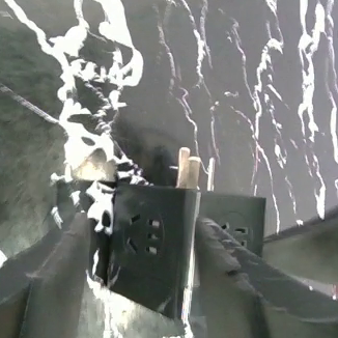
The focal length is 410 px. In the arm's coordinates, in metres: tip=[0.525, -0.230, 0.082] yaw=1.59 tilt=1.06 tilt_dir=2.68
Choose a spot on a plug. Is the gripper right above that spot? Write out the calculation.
Plug: pixel (148, 239)
Spot straight below the gripper: (59, 215)
Gap right in the image ≈ 0.029 m
Gap up in the image ≈ -0.011 m
Image right, in the arm's axes = (cos(yaw), sin(yaw)) = (cos(1.59), sin(1.59)) = (-0.019, 1.000)
Image up, in the arm's axes = (-sin(yaw), cos(yaw)) = (-1.000, -0.019)
Move = gap right × image right + gap up × image up = 0.029 × (-0.019, 1.000) + (-0.011) × (-1.000, -0.019) = (0.010, 0.029) m
Target = tip + move = (0.525, -0.230) + (0.010, 0.029) = (0.535, -0.201) m
Length of the move = √(0.010² + 0.029²) = 0.031 m
Lined up (within 0.02 m)? 0.031 ≥ 0.02, so no
